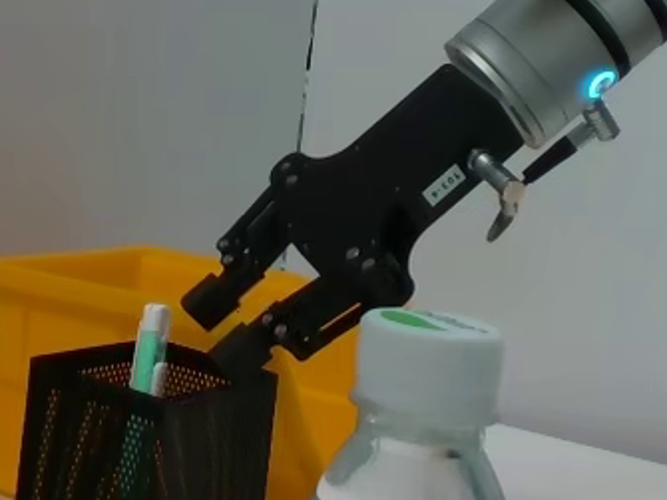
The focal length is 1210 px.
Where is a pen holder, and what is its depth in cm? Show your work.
Position in the image: (166, 469)
Endpoints: (20, 454), (265, 481)
Size in the image = √((265 - 20)² + (481 - 454)²) = 246 px
Physical size ≈ 9.7 cm
Distance from the camera = focal length × physical size / size in the image = 1210 × 9.7 / 246 = 47.7 cm
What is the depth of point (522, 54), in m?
0.47
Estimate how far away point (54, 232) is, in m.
0.74
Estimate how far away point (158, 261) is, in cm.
72.7
